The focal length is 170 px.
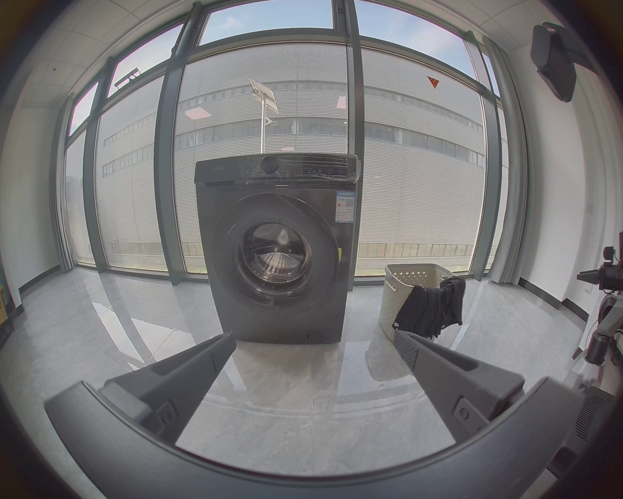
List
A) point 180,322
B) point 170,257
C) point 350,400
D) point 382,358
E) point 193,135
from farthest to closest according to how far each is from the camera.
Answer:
point 170,257, point 193,135, point 180,322, point 382,358, point 350,400

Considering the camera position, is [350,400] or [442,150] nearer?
[350,400]

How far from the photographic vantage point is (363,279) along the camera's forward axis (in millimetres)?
1325

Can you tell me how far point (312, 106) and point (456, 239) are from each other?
5.514 feet

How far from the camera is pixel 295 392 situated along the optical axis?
1.715 feet

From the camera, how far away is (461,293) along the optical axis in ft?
2.00

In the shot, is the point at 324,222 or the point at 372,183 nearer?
the point at 324,222

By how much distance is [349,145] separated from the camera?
98.8 cm

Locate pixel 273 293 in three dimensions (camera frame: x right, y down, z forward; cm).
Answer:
(-15.0, 17.4, 65.0)

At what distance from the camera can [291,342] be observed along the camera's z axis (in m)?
0.74

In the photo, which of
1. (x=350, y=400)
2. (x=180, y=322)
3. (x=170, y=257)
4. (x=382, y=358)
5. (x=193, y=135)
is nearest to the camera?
(x=350, y=400)

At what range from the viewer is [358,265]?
134.0cm

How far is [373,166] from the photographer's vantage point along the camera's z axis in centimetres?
110.1

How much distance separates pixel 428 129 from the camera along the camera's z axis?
3.245ft

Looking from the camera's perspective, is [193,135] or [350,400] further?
[193,135]

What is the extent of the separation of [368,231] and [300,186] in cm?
86.8

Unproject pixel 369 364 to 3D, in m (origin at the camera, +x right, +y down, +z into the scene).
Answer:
(0.263, 0.511, 0.644)

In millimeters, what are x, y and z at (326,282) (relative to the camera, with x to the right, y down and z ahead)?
(55, 116, 596)

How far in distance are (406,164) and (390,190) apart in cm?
24.1

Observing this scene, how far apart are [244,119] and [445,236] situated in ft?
6.25

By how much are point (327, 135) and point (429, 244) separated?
4.001ft

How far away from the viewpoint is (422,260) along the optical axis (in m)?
1.35

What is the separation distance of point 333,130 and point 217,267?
1.11 m
